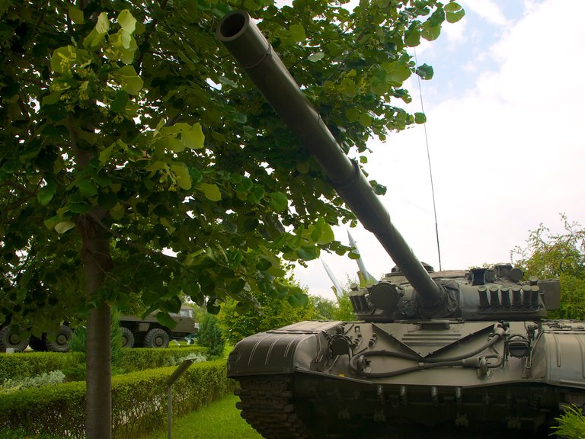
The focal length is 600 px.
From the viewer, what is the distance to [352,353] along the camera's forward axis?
24.0 ft

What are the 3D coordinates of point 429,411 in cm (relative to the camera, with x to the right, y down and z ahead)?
(158, 222, 697)

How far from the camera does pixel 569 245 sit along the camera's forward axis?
1784 centimetres

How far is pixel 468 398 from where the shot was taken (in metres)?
6.45

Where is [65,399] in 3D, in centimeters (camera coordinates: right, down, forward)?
(-264, 209, 690)

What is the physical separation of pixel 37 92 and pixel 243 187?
1.61 metres

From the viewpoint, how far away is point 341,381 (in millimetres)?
6768

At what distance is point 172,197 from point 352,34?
2.01m

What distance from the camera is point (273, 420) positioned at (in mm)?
6938

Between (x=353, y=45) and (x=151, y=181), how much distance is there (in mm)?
2188

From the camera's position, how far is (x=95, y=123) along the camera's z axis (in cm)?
373

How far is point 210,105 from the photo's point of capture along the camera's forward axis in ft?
12.4

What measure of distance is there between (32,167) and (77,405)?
4.89 m

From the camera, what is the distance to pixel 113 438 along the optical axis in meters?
7.72

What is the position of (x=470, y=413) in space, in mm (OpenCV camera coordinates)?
(1977, 2156, 6701)

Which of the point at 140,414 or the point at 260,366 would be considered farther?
the point at 140,414

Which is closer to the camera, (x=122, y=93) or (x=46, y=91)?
(x=122, y=93)

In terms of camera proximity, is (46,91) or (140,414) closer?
(46,91)

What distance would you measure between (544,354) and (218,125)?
409 cm

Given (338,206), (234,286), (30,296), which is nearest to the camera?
(234,286)

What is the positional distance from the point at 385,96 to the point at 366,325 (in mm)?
3946

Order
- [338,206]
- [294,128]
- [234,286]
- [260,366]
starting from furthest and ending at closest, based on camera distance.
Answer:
1. [260,366]
2. [338,206]
3. [294,128]
4. [234,286]

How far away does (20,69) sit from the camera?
4027 millimetres
